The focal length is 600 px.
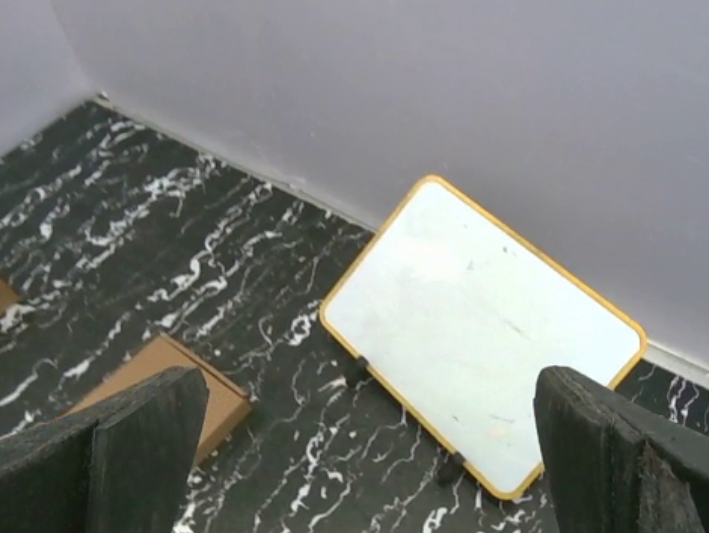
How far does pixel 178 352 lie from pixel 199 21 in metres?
0.420

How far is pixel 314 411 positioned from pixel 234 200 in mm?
351

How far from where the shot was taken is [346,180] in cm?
82.0

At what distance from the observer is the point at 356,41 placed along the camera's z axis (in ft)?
2.172

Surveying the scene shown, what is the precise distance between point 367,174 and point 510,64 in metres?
0.263

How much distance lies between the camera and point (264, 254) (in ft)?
2.589

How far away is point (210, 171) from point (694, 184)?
641mm

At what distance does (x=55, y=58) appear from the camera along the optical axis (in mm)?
977

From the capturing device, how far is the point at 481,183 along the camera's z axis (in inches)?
27.14

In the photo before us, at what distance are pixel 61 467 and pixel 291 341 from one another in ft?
2.019

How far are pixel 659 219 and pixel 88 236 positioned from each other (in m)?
0.706

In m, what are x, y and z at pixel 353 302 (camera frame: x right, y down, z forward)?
(0.000, 0.041, 0.670)

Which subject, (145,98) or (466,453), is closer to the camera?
(466,453)

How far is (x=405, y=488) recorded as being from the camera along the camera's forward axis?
58.2 cm

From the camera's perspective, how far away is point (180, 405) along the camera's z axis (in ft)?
0.445

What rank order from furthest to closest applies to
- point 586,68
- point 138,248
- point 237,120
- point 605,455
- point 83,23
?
point 83,23 → point 237,120 → point 138,248 → point 586,68 → point 605,455

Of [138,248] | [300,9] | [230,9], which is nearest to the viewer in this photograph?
[300,9]

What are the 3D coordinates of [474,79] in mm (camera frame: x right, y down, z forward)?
(122, -189, 607)

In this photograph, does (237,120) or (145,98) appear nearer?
(237,120)

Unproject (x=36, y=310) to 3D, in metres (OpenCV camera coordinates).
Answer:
(-0.385, 0.054, 0.745)

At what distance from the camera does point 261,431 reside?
0.630 m

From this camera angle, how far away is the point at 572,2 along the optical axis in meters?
0.504

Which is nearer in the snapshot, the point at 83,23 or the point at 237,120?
the point at 237,120
